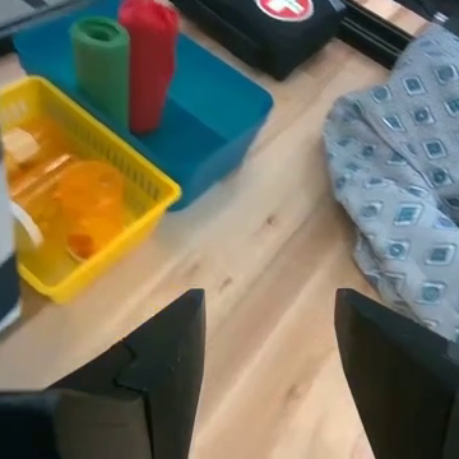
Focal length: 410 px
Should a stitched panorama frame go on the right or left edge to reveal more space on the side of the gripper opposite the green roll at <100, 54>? right
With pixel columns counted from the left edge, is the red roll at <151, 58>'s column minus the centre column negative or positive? negative
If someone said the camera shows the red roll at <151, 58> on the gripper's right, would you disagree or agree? disagree
